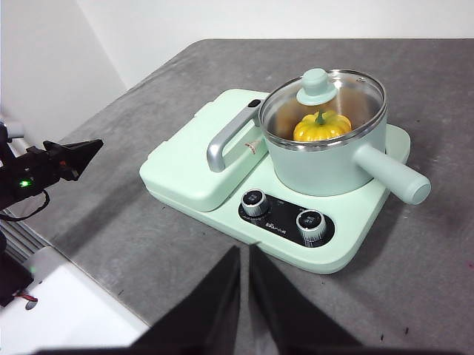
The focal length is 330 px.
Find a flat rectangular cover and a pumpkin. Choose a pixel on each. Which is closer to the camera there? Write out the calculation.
Flat rectangular cover: pixel (186, 163), depth ≈ 50.9 cm
Pumpkin: pixel (322, 128), depth ≈ 44.6 cm
Comparison: 44.6 < 50.9
Closer: pumpkin
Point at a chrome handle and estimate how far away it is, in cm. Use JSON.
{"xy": [226, 141], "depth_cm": 45.9}
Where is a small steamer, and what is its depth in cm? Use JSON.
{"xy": [326, 166], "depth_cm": 38.9}
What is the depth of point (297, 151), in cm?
38.6
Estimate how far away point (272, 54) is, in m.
0.89
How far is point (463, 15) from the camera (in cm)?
65.6
